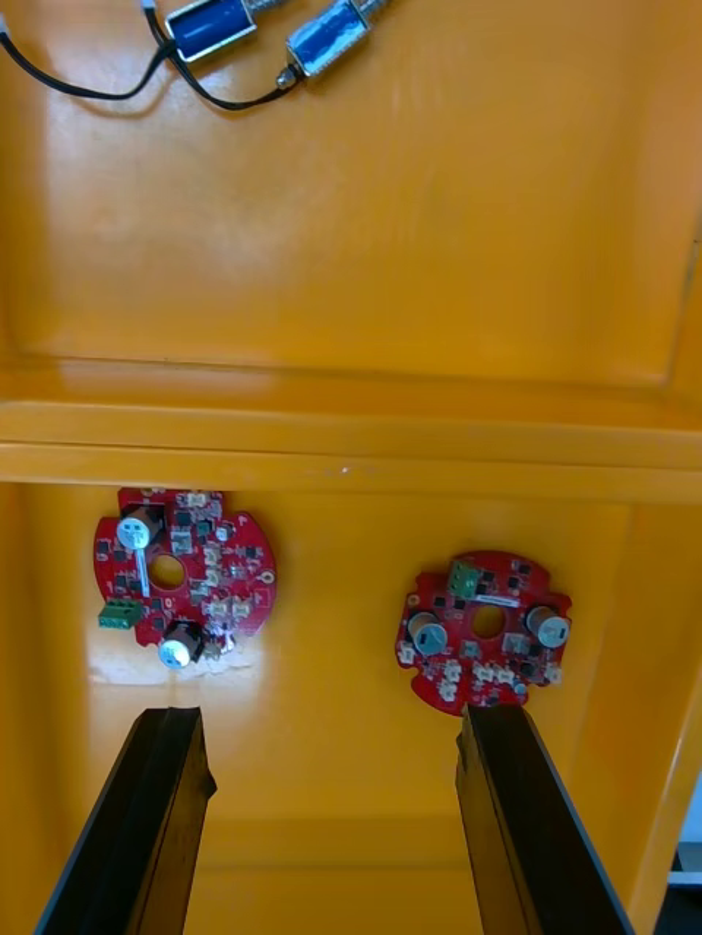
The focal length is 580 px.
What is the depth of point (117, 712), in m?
0.308
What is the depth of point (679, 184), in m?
0.245
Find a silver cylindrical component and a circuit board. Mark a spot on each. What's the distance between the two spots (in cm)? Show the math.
Silver cylindrical component: at (552, 631), depth ≈ 28.2 cm
Circuit board: at (481, 628), depth ≈ 29.9 cm
Difference in the image plane ≈ 3.1 cm
Depth difference = 29.9 − 28.2 = 1.7 cm
Total distance = √(difference in the image plane² + depth difference²) = √(3.1² + 1.7²) = 3.5 cm
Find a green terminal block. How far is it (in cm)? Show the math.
Position in the image: (113, 615)
Opposite edges: (100, 614), (141, 614)
Size in pixels = 141 − 100 = 41 px
Actual size ≈ 1.9 cm
Depth = focal length × actual size / size in pixels = 580 × 1.9 / 41 = 26.9 cm
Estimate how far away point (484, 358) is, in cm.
26.2
